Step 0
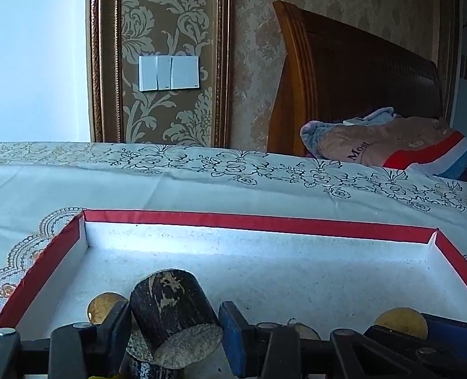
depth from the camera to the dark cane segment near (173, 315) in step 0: 13 cm
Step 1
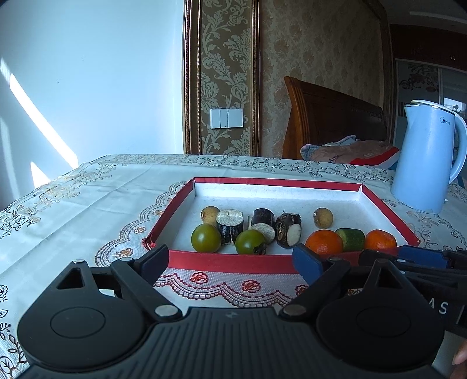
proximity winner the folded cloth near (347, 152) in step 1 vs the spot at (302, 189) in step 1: the spot at (302, 189) in step 1
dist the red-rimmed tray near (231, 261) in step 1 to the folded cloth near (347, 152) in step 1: 122 cm
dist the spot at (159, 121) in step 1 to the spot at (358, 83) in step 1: 191 cm
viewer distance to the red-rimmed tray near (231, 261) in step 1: 20 cm
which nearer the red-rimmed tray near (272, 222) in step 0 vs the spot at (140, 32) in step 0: the red-rimmed tray near (272, 222) in step 0
